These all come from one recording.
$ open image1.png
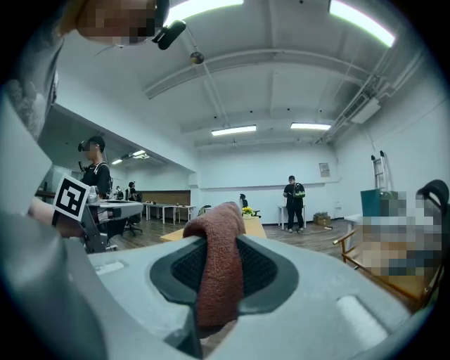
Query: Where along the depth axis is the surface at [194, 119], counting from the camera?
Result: 2.92 m
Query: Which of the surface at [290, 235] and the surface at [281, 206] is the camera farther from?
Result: the surface at [281, 206]
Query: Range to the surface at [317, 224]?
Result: 2.88 m
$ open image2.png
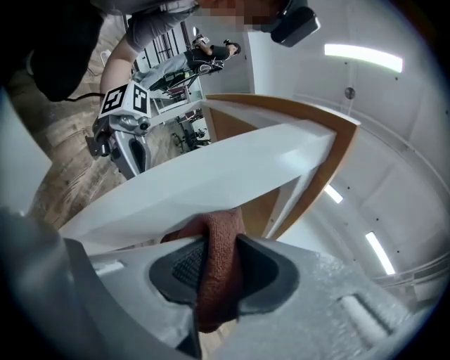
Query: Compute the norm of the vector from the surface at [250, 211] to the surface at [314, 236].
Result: 3.31 m
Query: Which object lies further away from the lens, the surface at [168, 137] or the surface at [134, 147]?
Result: the surface at [168, 137]
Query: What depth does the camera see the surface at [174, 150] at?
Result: 2.53 m
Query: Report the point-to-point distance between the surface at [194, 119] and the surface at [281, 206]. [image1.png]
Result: 3.87 m
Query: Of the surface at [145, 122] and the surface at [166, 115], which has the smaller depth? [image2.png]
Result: the surface at [145, 122]
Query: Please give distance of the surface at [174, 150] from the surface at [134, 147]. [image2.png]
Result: 2.69 m
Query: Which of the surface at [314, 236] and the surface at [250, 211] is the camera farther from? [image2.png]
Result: the surface at [314, 236]
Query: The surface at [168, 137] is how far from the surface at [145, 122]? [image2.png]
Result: 2.62 m
